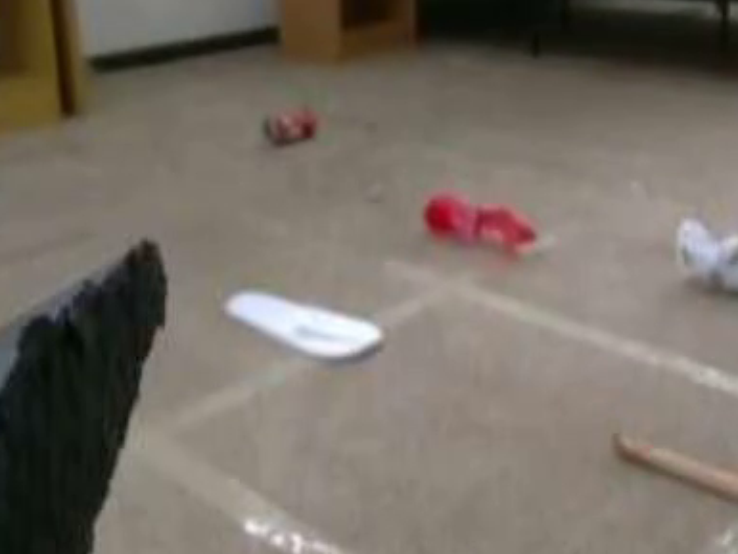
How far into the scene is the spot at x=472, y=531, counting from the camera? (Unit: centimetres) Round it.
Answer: 92cm
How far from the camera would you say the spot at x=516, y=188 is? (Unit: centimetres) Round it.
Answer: 189cm
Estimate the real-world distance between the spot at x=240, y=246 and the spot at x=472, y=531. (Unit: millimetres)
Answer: 862mm
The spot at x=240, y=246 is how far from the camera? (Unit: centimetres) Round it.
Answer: 168cm
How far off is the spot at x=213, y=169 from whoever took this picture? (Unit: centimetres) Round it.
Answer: 215cm
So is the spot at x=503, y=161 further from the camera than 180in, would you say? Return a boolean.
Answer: False
